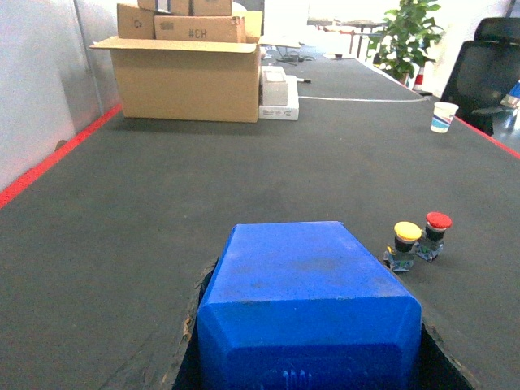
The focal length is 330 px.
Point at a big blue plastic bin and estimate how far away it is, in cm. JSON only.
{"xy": [305, 301], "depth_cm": 6.6}
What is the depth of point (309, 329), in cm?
6.3
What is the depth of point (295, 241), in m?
0.096
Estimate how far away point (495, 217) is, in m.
0.691
